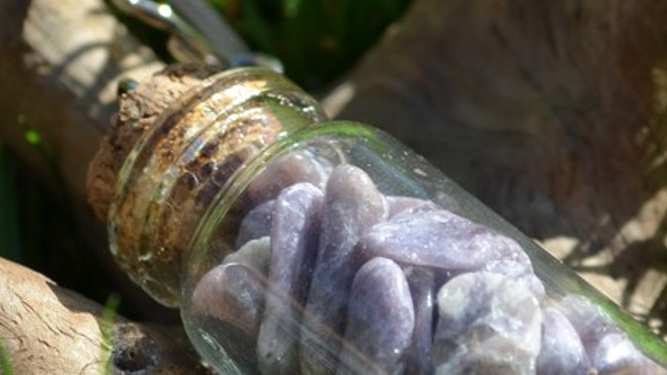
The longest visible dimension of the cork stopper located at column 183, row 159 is 1.4 centimeters.
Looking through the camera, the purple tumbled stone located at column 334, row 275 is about 13.4 centimeters away.
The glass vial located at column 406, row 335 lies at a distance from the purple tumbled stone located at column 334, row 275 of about 0.6 centimeters.
